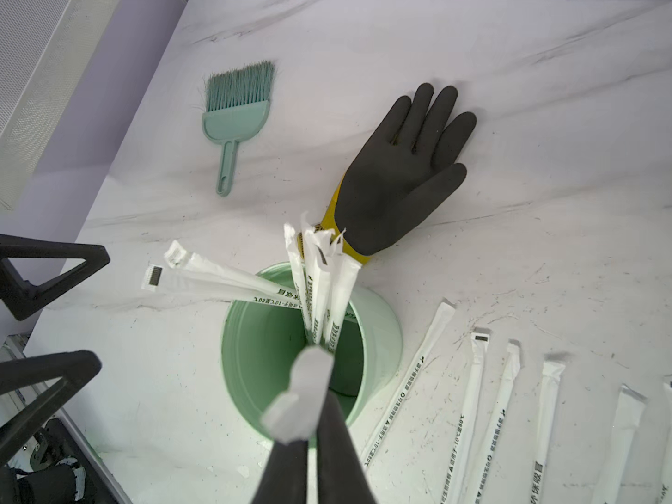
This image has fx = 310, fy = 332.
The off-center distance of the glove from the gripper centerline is 9.8 cm right.
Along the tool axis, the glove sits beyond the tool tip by 26.4 cm.
